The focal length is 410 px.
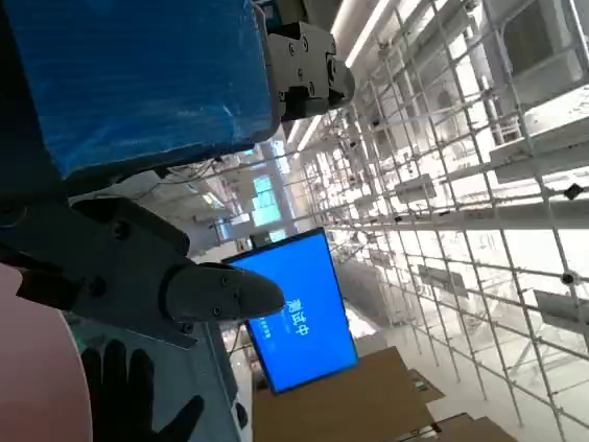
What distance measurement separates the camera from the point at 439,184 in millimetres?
4333

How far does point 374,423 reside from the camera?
11.627 feet

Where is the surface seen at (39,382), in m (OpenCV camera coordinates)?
(-0.203, 0.129, 0.317)

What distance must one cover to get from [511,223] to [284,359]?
2.72m

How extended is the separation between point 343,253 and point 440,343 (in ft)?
6.22

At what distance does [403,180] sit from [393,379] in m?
2.28

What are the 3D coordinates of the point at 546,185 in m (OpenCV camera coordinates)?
(1.787, -0.253, 2.936)

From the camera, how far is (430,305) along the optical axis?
17.110 feet

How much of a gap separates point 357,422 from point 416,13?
12.157 ft

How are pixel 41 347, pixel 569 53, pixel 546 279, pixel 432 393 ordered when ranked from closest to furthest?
pixel 41 347 → pixel 569 53 → pixel 546 279 → pixel 432 393

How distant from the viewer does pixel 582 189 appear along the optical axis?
2.66 metres

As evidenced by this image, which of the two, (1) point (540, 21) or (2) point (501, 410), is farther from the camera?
(2) point (501, 410)

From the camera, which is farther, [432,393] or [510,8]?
[432,393]

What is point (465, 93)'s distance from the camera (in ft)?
11.58

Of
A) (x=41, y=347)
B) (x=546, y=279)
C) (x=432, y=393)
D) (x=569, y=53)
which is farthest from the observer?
(x=432, y=393)

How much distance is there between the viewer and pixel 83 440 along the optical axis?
1.000ft

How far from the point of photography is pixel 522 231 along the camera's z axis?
3.45 metres

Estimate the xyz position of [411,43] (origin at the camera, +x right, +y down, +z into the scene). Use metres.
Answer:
(1.187, -1.799, 4.154)

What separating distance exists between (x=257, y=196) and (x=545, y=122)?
3.50 metres

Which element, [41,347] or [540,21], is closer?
[41,347]

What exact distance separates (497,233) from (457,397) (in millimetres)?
1878

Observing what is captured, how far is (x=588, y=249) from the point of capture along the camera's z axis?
2.88 metres

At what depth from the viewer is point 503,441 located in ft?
10.92
